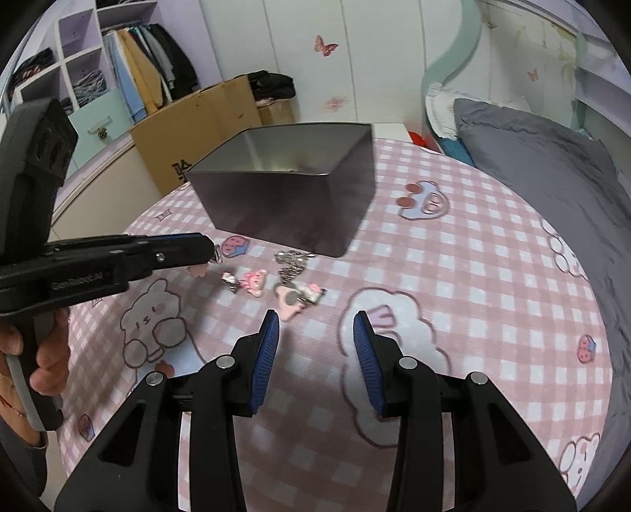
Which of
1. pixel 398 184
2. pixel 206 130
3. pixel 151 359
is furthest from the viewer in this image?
pixel 206 130

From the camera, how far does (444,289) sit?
0.458 ft

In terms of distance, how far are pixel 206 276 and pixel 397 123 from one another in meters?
1.358

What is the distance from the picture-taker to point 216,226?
0.741 feet

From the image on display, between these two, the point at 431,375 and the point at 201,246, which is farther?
the point at 201,246

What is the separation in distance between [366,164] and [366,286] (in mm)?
92

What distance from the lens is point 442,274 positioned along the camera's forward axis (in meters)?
0.147

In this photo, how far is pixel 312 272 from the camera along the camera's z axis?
0.170 meters

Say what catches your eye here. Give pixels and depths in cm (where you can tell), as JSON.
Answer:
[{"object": "silver chain", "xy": [292, 263]}, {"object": "pink charm", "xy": [197, 270], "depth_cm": 14.2}, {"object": "grey bed", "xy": [532, 166]}, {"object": "tin", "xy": [292, 209], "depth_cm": 15.8}]

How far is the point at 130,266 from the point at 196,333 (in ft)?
0.261

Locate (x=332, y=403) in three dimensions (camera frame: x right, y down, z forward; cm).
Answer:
(1.0, 7.5, 10.9)

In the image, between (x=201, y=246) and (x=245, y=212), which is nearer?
(x=201, y=246)

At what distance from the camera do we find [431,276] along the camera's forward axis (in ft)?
0.486

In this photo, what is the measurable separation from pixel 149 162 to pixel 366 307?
3.462ft

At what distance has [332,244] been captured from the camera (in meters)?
0.166

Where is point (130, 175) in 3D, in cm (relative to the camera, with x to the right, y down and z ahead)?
(-76.0, -34.0, 75.5)

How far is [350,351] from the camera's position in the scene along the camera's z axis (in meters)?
0.126

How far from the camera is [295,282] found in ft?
0.545
